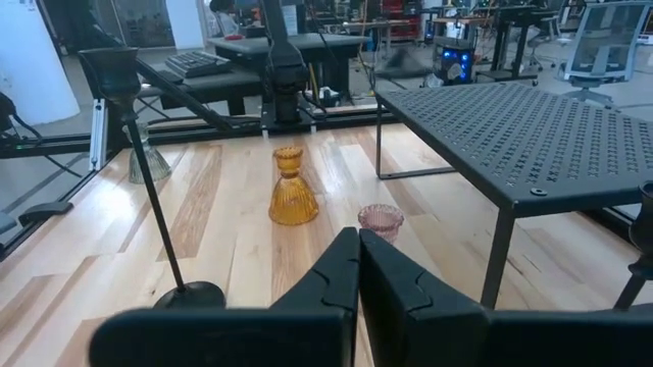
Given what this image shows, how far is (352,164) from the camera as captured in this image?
585mm

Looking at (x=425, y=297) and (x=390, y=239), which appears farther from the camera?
(x=390, y=239)

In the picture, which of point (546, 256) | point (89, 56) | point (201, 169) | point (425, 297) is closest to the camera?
point (425, 297)

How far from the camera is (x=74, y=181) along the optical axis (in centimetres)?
57.7

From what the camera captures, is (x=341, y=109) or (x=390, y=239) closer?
(x=390, y=239)

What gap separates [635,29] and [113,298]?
4243 millimetres

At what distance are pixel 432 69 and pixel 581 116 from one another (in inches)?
146.67

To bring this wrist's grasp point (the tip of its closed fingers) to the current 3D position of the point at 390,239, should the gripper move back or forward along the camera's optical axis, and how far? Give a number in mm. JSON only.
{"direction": "forward", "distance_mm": 170}

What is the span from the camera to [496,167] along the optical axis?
25.1cm

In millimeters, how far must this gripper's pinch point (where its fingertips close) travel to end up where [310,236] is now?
304

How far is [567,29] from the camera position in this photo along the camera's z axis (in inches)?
160.94

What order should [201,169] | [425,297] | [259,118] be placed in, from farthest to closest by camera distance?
[259,118] > [201,169] > [425,297]

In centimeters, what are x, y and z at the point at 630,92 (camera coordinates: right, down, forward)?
(338.1, -104.5, 369.0)

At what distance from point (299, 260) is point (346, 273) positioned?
1.007 feet

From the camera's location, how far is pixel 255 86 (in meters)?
1.01

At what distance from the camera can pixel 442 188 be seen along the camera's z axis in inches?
19.72

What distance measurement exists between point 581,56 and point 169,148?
3.92 metres

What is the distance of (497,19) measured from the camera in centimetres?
388.3

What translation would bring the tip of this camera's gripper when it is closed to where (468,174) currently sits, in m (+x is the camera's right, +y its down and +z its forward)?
(0.099, -0.027, 0.149)

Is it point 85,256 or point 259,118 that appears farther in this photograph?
point 259,118

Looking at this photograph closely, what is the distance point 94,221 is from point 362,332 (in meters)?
0.40

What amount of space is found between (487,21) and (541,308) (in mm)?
4559

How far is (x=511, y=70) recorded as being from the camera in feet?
14.62

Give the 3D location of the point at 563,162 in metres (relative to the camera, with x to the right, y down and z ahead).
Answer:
(0.181, -0.018, 0.252)

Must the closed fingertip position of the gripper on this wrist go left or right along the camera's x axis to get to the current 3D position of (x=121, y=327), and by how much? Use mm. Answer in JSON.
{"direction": "left", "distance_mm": 32}

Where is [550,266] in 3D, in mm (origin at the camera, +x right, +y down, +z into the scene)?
(233, 84, 345)

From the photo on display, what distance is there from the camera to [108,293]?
0.33m
